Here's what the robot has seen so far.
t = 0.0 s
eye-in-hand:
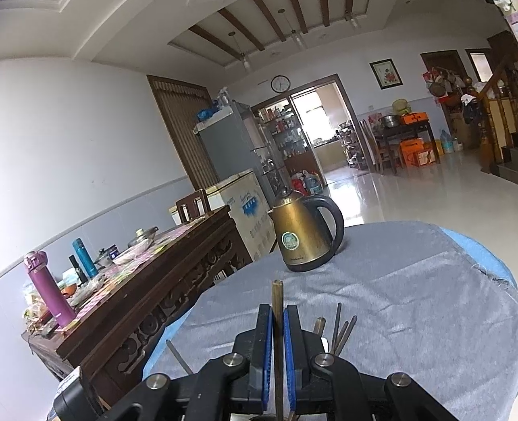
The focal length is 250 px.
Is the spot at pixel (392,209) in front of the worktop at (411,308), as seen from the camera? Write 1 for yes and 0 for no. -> 0
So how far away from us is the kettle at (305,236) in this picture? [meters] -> 0.65
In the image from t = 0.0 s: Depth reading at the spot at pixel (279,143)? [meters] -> 4.52
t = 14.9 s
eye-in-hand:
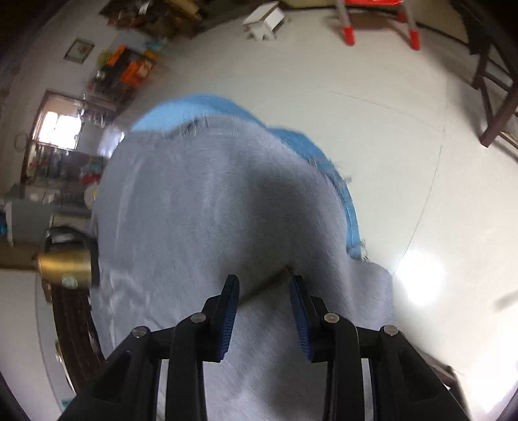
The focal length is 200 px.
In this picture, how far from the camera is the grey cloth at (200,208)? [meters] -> 0.16
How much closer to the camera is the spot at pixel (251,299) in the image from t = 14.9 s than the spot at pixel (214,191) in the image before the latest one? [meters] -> 1.75
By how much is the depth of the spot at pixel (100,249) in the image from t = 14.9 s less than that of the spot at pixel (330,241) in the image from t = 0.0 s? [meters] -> 0.33
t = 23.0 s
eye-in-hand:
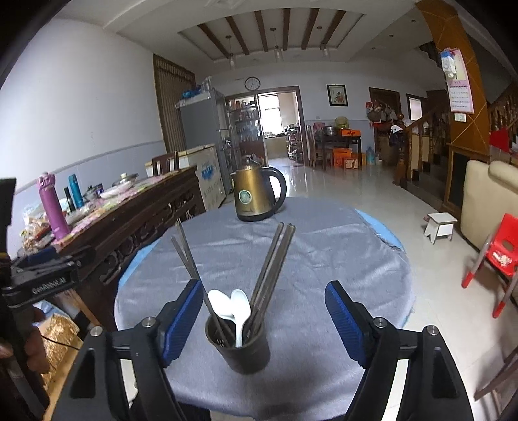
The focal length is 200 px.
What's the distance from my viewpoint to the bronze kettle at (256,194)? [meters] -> 0.70
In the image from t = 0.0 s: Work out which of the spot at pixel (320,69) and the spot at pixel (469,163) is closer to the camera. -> spot at pixel (469,163)
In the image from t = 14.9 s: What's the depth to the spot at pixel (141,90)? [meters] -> 2.14
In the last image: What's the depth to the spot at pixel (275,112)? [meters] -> 4.13
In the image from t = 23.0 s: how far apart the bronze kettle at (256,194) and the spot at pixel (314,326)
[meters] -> 0.50
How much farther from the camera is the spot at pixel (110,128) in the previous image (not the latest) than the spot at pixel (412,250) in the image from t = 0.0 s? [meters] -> 2.18
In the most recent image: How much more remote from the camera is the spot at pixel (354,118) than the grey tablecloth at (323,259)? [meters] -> 3.29
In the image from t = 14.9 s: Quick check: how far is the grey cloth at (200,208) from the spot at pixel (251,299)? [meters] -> 0.09
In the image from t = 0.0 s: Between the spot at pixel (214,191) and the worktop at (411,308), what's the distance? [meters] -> 1.69
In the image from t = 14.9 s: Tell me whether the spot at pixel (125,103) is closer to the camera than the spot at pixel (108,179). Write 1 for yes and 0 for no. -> 0
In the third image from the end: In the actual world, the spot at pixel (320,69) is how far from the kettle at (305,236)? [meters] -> 4.32
